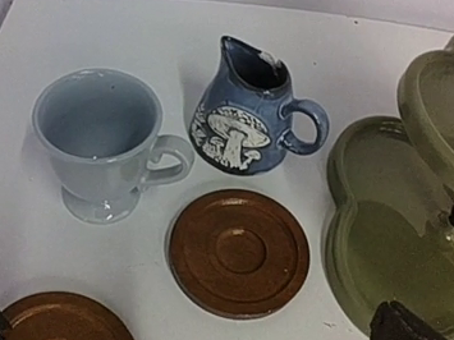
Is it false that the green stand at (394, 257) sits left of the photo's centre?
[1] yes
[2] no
[1]
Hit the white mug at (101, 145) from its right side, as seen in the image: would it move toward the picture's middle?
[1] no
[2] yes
[1]
